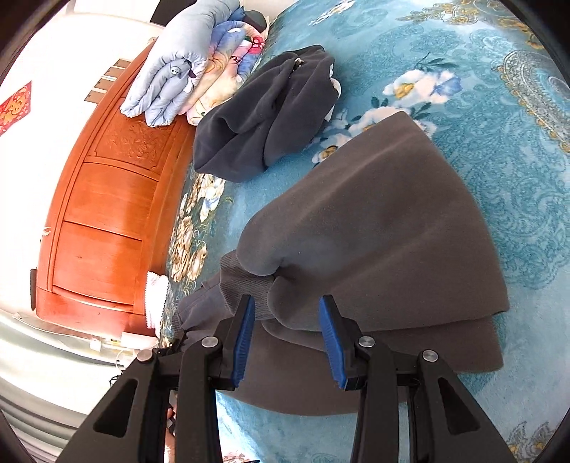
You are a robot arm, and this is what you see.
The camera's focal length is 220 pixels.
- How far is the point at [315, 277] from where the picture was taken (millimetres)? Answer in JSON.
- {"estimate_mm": 172}
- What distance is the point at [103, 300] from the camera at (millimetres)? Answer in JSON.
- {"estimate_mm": 588}
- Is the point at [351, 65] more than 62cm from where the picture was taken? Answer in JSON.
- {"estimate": false}
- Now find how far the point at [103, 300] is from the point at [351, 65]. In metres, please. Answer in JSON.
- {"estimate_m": 0.993}
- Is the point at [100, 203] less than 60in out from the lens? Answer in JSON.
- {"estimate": true}
